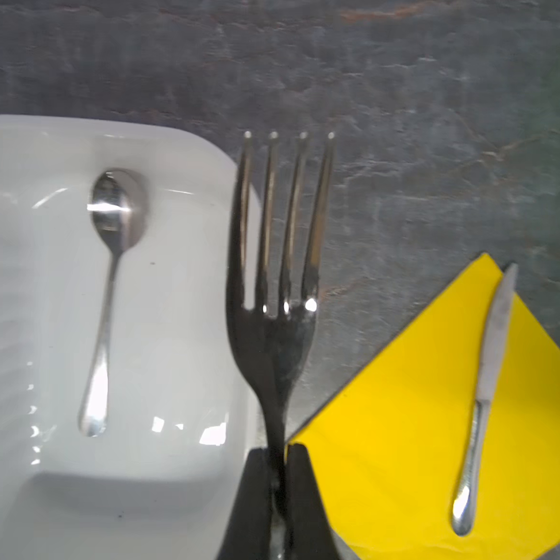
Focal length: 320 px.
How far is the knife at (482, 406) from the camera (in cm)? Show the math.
Real size ≈ 18.9 cm
Endpoints: (459, 535), (508, 266)
Size in pixels = sqrt((508 - 459)^2 + (535 - 266)^2) = 273 px
Depth = focal length * real size / size in pixels = 320 * 18.9 / 273 = 22.2 cm
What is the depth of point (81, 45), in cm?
20.0
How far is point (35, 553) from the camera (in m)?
0.197
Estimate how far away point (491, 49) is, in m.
0.210
